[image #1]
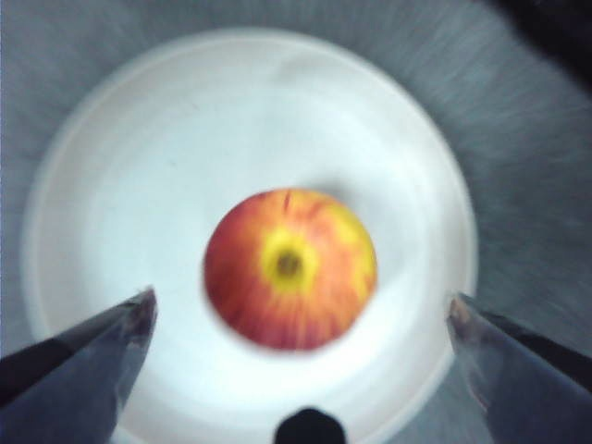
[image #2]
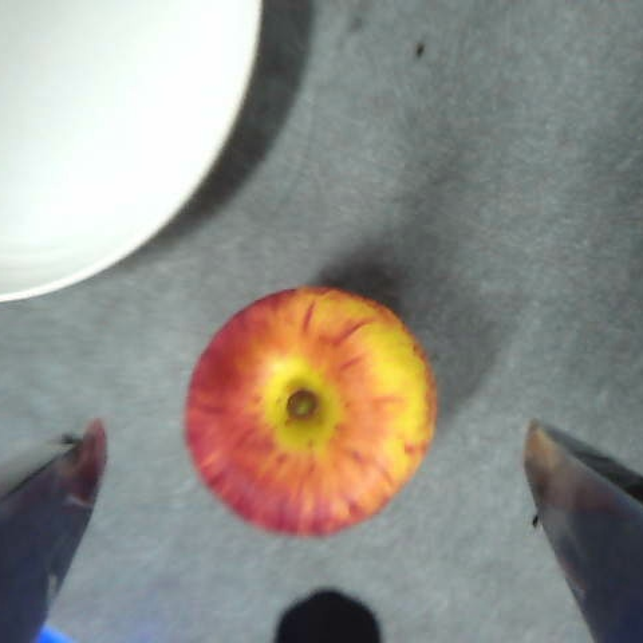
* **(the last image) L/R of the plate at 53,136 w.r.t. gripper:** left
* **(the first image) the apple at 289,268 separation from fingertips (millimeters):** 17
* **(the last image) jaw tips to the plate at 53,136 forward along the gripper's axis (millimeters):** 124
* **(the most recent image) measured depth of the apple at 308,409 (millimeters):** 156
